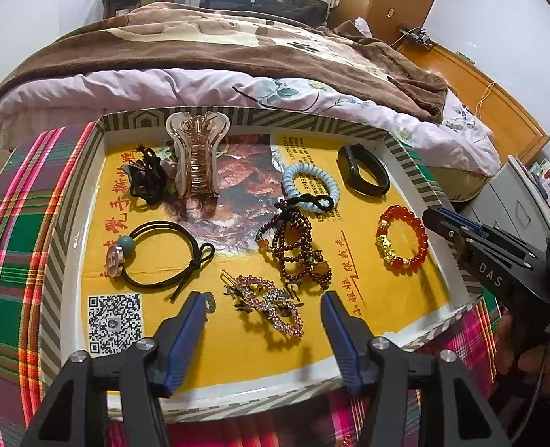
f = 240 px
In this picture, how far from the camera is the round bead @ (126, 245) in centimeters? 13.0 centimeters, roughly.
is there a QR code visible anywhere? Yes, there is.
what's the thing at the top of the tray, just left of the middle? It's a translucent brownish claw hair clip.
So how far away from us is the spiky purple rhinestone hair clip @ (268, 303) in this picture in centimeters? 14.1 centimeters, roughly.
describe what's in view A shallow striped-edge tray with a yellow printed bottom sits on plaid fabric holding hair ties, hair clips, bracelets and a black wristband, with dark gripper fingers in front, another black device at the right and a bed behind.
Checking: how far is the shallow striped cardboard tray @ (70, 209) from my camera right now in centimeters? The camera is 12.0 centimeters from the shallow striped cardboard tray @ (70, 209).
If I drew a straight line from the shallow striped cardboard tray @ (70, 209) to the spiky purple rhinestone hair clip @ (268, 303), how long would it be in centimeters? My estimate is 14.7 centimeters.
